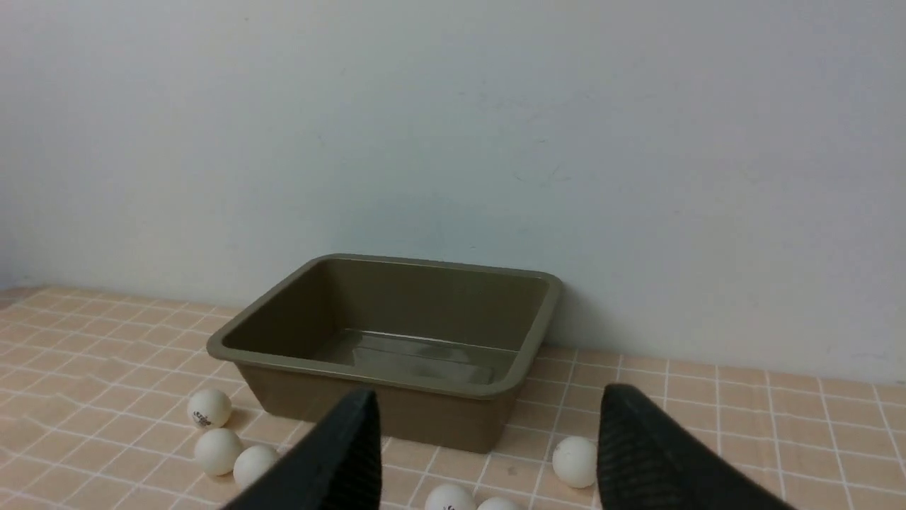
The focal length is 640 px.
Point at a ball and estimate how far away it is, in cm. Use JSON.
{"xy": [218, 447], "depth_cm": 55.4}
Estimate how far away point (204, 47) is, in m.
0.710
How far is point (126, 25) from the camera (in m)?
0.728
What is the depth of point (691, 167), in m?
0.604
